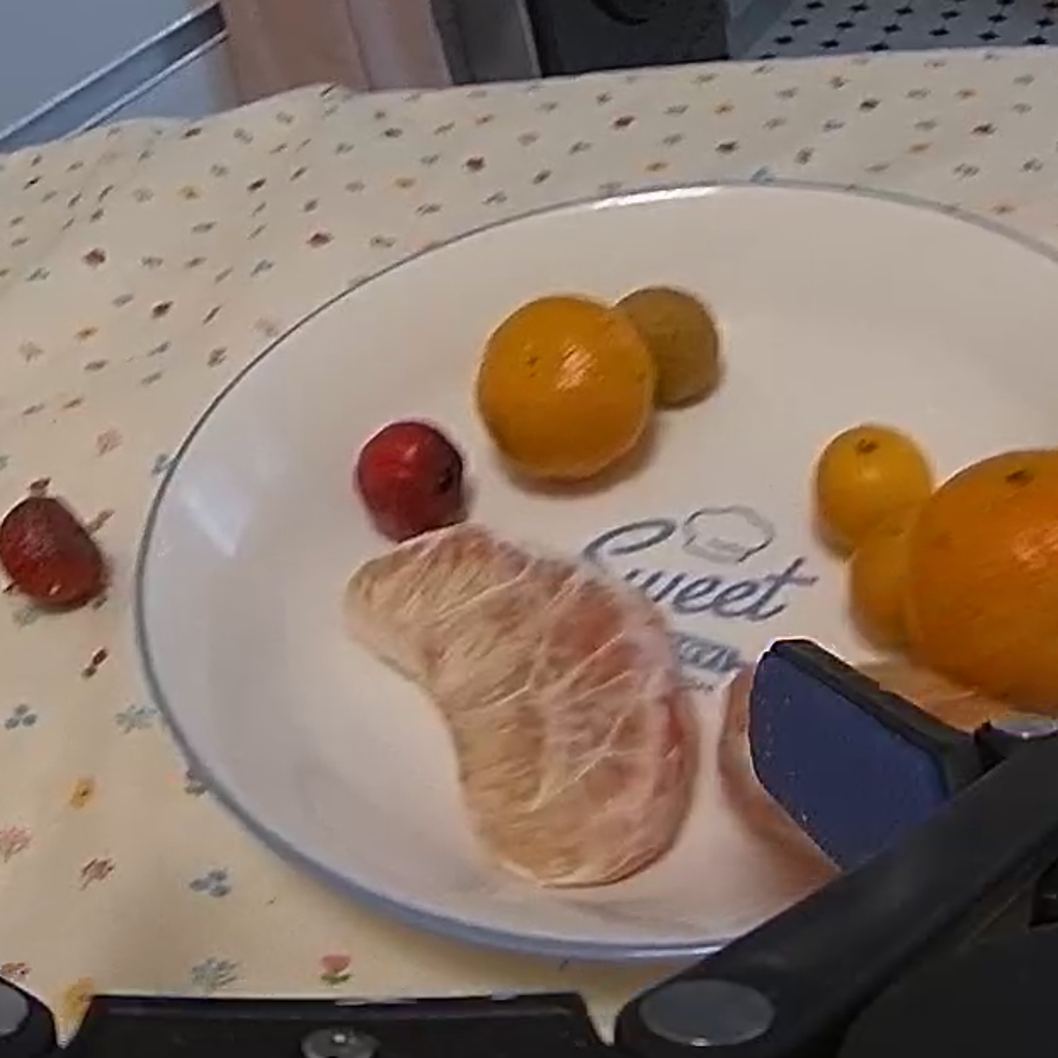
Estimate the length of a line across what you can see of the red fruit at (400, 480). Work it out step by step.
Actual size ≈ 2.3 cm
Edge pixels: (359, 495), (461, 459)
Size in the image = √((461 - 359)² + (495 - 459)²) = 108 px
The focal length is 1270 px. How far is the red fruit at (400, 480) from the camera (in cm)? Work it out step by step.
Distance = focal length × actual size / size in the image = 1270 × 2.3 / 108 = 27.0 cm
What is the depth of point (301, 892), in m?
0.213
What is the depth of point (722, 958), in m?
0.061
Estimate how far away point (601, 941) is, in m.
0.155
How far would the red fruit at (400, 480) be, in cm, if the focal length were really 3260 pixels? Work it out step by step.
Distance = focal length × actual size / size in the image = 3260 × 2.3 / 108 = 69.4 cm
